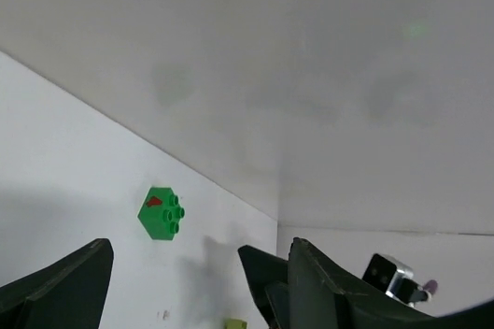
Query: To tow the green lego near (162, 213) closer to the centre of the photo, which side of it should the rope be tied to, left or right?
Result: Right.
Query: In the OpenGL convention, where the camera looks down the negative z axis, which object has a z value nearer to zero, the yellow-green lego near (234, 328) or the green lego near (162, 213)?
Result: The green lego.
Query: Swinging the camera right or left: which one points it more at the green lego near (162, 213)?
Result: Left.
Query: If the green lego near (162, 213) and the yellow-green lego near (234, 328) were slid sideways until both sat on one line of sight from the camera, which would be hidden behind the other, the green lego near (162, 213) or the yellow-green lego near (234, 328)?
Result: The yellow-green lego.
